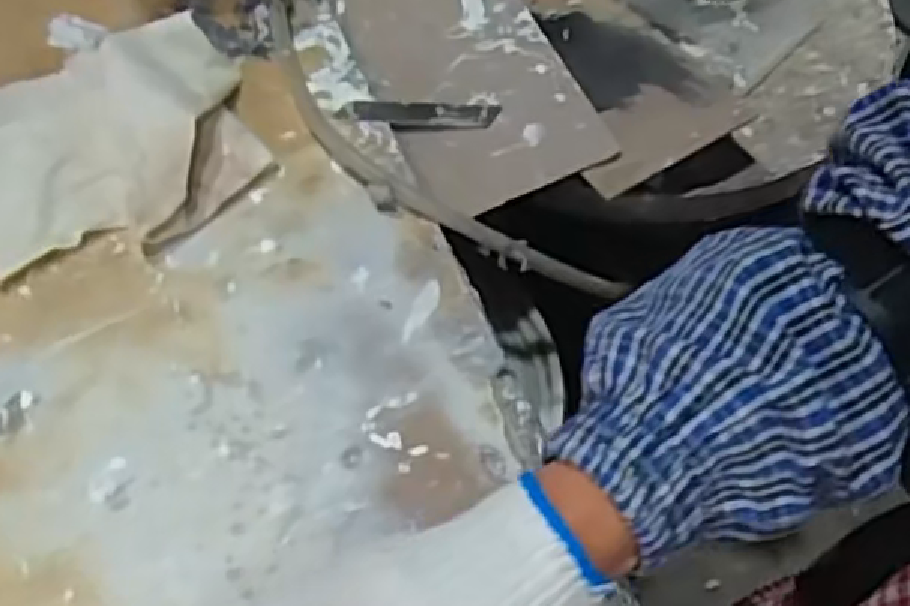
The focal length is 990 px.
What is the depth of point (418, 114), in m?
0.62
